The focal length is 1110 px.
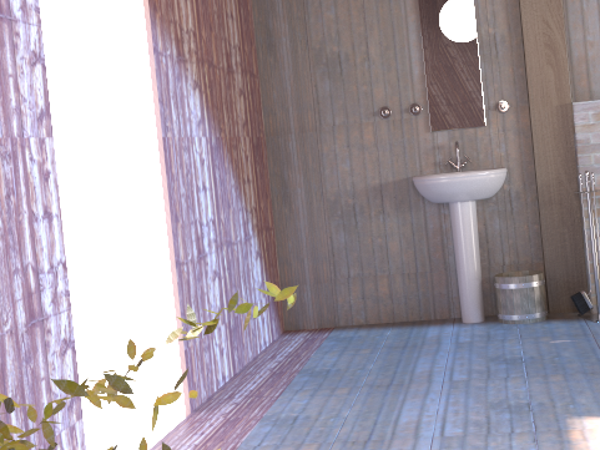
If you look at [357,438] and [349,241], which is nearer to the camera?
[357,438]

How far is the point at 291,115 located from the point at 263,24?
0.63m

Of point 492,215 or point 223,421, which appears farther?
point 492,215

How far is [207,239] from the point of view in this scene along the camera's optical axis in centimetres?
572

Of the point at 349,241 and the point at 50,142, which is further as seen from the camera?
the point at 349,241

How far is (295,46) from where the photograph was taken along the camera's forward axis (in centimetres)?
721

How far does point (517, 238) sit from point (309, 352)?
159 cm

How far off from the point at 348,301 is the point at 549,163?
1.56m

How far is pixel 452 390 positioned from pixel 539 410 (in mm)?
593

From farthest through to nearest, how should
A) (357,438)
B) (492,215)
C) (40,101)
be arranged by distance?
(492,215), (357,438), (40,101)

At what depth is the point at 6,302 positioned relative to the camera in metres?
3.43

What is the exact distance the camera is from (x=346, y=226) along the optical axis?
7248 mm

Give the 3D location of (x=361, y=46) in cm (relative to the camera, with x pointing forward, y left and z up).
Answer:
(714, -40, 116)

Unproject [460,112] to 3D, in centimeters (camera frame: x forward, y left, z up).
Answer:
(703, -102, 72)

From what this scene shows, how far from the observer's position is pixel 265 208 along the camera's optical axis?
7.10 meters

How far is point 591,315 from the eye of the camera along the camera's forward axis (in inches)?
265

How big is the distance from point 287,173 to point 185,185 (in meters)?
1.95

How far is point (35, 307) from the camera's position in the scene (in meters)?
3.63

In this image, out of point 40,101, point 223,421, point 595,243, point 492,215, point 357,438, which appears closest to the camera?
point 40,101

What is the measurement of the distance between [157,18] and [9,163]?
1.86 m

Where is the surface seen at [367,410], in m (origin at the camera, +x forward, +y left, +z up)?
(4.88, -0.29, -0.81)

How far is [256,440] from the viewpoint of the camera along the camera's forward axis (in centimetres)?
455

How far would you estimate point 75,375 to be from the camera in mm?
3909
